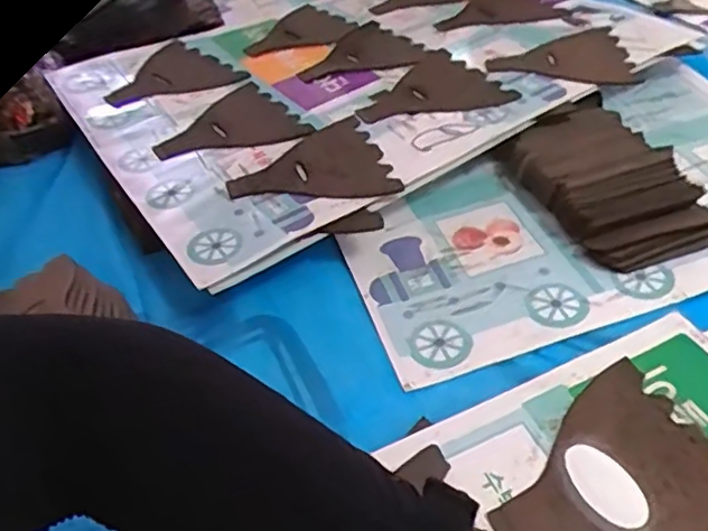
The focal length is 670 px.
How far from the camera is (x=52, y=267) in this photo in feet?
1.78

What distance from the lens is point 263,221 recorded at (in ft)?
1.64

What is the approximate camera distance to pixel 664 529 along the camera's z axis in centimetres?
33.6

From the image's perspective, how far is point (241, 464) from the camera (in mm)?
250

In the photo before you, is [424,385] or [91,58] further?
[91,58]

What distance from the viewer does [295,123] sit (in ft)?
1.94

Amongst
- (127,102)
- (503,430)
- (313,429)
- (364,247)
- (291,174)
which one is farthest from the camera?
(127,102)

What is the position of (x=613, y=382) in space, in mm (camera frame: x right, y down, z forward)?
(155, 70, 402)

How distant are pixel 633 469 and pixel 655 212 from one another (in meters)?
0.21

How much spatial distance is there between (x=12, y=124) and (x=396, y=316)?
44.6 centimetres

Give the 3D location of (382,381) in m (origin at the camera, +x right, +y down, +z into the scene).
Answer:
(0.018, 0.075, 0.434)

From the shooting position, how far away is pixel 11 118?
65.8cm

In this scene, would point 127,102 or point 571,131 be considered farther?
point 127,102

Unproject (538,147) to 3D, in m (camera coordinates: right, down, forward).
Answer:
(0.147, -0.094, 0.537)

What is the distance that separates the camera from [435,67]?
64.2 centimetres

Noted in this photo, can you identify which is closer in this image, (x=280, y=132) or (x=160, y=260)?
(x=160, y=260)

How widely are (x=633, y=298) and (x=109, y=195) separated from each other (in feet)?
1.34

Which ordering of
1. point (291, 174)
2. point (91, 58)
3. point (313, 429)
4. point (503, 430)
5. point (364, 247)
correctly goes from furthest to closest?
1. point (91, 58)
2. point (291, 174)
3. point (364, 247)
4. point (503, 430)
5. point (313, 429)

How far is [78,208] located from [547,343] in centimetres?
37.3

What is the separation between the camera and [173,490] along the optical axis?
9.87 inches

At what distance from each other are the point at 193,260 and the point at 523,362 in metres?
0.23

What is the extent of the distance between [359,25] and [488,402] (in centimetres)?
51.1

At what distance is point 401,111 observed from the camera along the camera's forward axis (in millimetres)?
588
